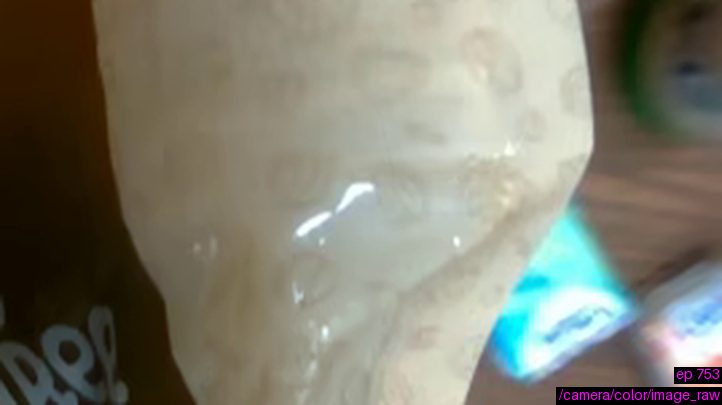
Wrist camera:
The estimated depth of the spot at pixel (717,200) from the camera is 383 mm.
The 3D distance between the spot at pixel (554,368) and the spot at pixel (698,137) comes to 99 mm.
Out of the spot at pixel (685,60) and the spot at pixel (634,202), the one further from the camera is the spot at pixel (634,202).
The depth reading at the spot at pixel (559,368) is 376 mm.
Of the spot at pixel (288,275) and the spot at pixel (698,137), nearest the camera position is the spot at pixel (288,275).
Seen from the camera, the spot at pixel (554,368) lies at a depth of 348 mm.
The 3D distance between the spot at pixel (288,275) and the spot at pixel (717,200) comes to 339 mm.
